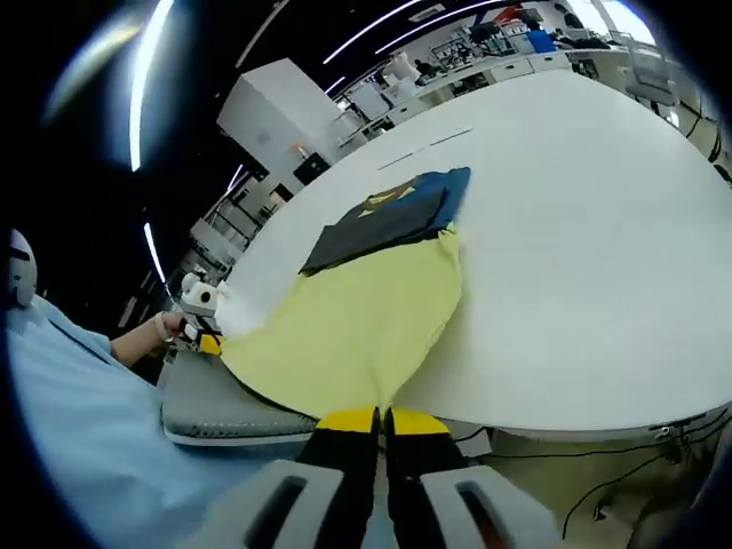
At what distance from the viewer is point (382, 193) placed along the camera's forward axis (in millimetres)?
454

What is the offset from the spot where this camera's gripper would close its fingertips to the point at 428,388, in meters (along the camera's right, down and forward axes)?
(0.028, 0.019, 0.047)

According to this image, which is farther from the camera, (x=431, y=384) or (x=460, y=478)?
(x=431, y=384)

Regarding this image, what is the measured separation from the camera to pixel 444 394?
0.537 ft

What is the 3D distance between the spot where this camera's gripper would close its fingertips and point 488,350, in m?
0.079

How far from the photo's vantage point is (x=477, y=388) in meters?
0.150

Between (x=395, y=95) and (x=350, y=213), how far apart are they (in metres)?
2.226

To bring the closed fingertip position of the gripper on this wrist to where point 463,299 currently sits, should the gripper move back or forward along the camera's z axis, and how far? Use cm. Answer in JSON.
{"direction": "forward", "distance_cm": 7.6}

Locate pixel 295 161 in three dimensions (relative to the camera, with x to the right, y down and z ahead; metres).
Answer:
(-1.087, -1.730, 2.703)

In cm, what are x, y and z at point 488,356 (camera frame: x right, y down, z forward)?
(8.1, 4.6, 15.9)

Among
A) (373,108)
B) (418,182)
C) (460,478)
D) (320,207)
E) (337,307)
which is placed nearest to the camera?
(460,478)

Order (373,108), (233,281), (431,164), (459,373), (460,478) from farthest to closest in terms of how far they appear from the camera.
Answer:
(373,108) > (233,281) > (431,164) > (459,373) > (460,478)

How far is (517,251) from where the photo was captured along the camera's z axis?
7.59 inches

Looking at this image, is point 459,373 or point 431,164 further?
point 431,164

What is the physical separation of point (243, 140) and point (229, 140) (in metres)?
0.485

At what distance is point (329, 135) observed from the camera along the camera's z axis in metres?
2.567

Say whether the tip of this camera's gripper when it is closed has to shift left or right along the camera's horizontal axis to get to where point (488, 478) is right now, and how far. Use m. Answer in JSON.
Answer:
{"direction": "right", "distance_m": 0.020}

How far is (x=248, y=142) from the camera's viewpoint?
100.30 inches

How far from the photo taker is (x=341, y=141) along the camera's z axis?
2.465 metres

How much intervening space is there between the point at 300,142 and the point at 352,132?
682 millimetres

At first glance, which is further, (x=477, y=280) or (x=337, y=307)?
(x=337, y=307)

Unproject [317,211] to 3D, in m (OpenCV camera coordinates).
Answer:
(-0.207, -0.280, 0.770)

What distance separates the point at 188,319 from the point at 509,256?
0.507m

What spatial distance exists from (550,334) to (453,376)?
0.259 ft

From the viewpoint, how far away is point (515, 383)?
13.4cm

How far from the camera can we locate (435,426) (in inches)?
3.39

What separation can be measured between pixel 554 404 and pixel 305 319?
28.7 cm
